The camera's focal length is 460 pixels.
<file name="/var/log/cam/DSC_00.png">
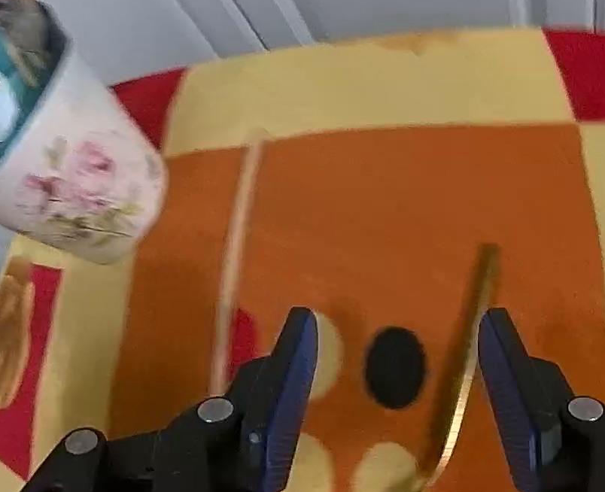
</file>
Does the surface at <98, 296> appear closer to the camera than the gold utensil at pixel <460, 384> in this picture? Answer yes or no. No
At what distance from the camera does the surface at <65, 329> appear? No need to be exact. ~292 millimeters
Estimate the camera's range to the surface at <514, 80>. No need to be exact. ~212 millimeters
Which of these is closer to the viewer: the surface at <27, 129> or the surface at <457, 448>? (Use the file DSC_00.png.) The surface at <457, 448>
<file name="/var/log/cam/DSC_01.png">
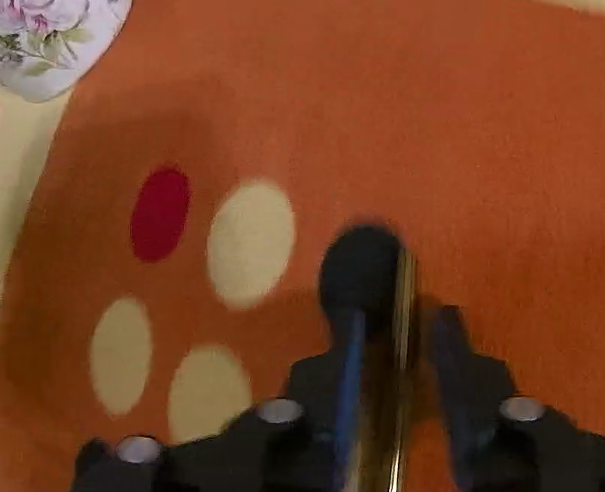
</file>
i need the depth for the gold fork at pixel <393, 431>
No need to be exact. ~119 millimeters
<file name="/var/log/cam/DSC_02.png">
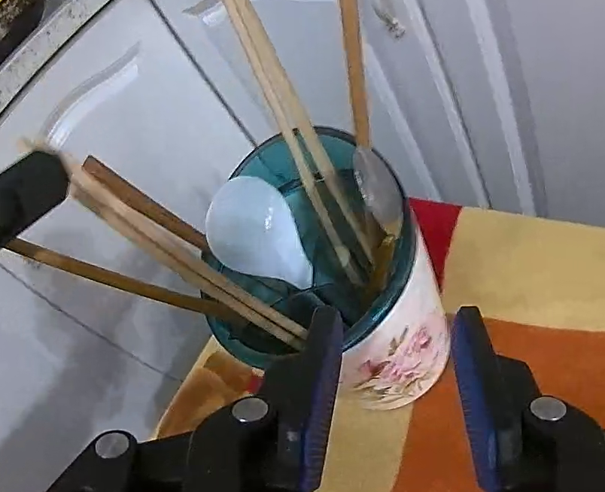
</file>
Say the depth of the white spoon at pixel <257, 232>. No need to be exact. ~260 millimeters
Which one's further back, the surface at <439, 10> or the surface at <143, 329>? The surface at <143, 329>
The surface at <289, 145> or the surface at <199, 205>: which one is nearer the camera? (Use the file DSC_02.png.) The surface at <289, 145>
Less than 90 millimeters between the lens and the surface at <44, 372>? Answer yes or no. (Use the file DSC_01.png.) No
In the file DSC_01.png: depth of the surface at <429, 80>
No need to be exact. ~145 millimeters
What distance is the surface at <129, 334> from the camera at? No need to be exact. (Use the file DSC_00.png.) ~262 millimeters
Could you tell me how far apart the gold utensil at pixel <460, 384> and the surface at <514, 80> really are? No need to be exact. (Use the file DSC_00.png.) ~156 millimeters
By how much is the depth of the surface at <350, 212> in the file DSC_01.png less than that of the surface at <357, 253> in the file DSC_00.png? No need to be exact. 73 millimeters
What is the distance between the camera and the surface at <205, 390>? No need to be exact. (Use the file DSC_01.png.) ~142 millimeters
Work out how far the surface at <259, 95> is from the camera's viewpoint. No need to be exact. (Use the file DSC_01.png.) ~166 millimeters
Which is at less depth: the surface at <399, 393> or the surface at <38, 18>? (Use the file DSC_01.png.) The surface at <399, 393>
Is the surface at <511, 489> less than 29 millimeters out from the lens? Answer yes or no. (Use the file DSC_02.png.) No
